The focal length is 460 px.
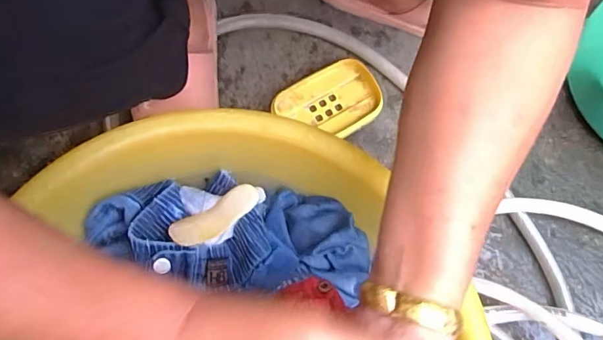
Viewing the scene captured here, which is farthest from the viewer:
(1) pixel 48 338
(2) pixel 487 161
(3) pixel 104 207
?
(3) pixel 104 207

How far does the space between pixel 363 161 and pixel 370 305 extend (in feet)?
0.55

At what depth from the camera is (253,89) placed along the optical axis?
2.044 feet

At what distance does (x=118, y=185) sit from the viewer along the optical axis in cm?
46.5

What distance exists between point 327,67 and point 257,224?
0.900 feet

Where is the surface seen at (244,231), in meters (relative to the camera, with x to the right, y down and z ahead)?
(-0.060, 0.062, 0.459)

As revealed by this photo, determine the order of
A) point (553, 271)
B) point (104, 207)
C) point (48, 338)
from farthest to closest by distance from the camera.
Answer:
point (553, 271), point (104, 207), point (48, 338)

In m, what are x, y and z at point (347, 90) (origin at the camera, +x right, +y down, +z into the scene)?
(0.060, -0.107, 0.629)

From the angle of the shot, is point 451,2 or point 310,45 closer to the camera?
point 451,2

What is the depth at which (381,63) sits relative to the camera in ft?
2.13

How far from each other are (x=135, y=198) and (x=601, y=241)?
0.59 meters

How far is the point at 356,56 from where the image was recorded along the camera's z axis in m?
0.65

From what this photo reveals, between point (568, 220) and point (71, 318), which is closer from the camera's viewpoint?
point (71, 318)

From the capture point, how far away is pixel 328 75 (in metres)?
0.63

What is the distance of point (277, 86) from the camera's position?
0.63 m

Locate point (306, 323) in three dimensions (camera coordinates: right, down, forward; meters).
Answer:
(0.002, 0.082, 0.243)

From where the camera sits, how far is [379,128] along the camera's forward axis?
641 millimetres

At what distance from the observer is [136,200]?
0.47 metres

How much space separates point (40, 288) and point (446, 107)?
0.25 m

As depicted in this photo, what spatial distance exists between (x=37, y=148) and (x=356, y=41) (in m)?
0.44

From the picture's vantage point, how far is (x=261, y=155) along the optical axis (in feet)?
1.54

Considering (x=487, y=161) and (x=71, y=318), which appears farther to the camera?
(x=487, y=161)

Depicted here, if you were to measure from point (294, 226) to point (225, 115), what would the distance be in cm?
13.3
